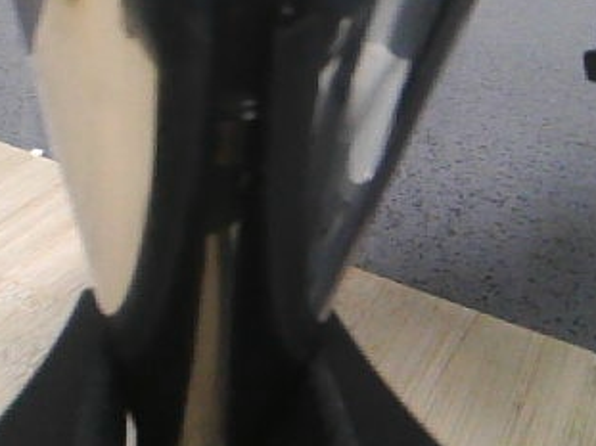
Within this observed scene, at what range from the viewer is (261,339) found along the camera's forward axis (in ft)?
0.282

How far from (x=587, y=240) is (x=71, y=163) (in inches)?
12.28

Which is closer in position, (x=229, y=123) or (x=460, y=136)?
(x=229, y=123)

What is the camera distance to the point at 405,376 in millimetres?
255

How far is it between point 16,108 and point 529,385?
9.99 inches

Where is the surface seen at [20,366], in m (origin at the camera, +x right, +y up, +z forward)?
(-0.069, -0.035, 0.236)

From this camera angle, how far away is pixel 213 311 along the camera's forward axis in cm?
8.3

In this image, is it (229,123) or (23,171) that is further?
(23,171)

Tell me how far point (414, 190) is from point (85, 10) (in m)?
0.326

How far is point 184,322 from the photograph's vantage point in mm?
83

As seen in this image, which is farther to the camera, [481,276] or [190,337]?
[481,276]

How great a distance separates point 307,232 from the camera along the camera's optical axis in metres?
0.080

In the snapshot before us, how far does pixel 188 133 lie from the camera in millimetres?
70

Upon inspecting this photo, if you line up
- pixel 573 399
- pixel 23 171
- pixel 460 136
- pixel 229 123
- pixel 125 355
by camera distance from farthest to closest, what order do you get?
pixel 460 136 → pixel 23 171 → pixel 573 399 → pixel 125 355 → pixel 229 123

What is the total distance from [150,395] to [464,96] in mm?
417

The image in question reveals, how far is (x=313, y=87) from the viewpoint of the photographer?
0.068m

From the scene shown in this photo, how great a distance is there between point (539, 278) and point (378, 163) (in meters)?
0.271

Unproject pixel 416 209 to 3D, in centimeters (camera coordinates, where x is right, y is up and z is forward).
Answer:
(4.5, 0.6, 37.3)

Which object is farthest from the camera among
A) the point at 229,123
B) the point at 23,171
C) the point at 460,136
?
the point at 460,136

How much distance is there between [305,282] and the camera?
0.276 ft

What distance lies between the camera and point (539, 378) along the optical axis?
0.262 meters

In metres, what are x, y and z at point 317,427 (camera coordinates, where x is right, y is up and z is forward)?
(0.001, -0.017, 0.086)
